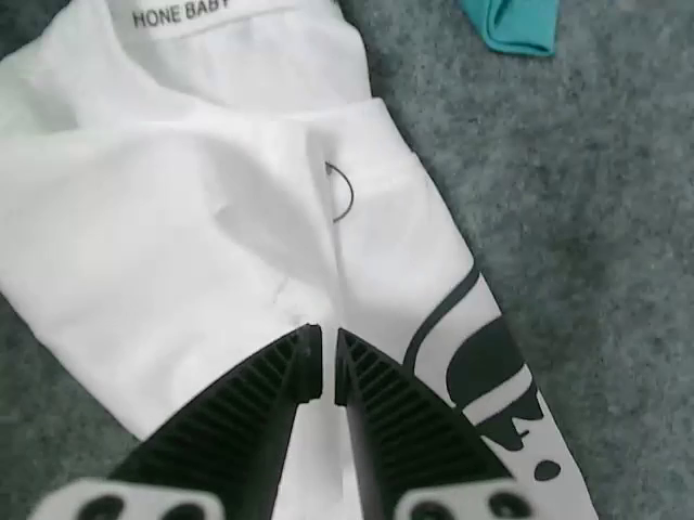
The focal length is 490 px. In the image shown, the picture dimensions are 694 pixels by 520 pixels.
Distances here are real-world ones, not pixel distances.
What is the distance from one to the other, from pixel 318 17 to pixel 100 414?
13.9 centimetres

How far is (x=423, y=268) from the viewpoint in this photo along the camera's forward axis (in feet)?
0.496

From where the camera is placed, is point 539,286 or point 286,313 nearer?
point 286,313

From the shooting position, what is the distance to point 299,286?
0.142 m

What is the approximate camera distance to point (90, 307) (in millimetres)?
136

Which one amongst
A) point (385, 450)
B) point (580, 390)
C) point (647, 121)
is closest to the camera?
point (385, 450)

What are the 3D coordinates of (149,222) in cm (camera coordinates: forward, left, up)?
(13.4, 5.7, 1.0)

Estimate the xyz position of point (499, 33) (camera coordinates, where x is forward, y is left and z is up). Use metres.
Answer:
(0.140, -0.040, 0.065)

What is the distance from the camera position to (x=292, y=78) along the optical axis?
5.49 inches

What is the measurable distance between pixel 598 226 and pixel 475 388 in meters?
0.068

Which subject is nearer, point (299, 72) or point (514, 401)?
point (299, 72)

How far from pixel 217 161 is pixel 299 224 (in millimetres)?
28

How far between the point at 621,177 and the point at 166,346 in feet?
0.502

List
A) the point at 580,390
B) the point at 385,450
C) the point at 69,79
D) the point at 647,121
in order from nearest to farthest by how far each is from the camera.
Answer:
the point at 385,450, the point at 69,79, the point at 647,121, the point at 580,390

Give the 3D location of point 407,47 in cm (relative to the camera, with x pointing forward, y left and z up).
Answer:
(14.4, -1.4, 6.3)

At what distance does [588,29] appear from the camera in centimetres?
15.0

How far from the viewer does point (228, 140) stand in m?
0.132

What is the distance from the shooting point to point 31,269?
132mm

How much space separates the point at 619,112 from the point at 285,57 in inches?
4.18

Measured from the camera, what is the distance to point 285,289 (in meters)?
0.142

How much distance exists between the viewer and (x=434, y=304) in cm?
15.2

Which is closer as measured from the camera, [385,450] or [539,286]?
[385,450]

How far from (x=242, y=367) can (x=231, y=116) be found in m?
0.069
